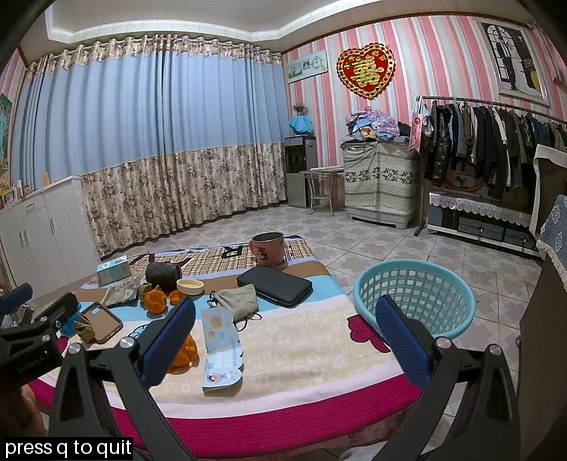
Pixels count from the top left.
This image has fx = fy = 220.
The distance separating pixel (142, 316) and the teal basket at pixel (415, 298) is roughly 0.61m.
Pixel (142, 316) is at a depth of 0.35m.
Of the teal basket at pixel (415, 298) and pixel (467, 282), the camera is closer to the teal basket at pixel (415, 298).
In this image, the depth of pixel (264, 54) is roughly 2.59m.
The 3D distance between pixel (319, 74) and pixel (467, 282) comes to 3.08m.
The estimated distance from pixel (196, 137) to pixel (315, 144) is 1.65m.
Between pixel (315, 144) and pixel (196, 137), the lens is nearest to pixel (196, 137).
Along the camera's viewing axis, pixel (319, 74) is 2.52m out.
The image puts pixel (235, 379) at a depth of 0.22m.
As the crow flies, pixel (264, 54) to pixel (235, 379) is 3.83m.
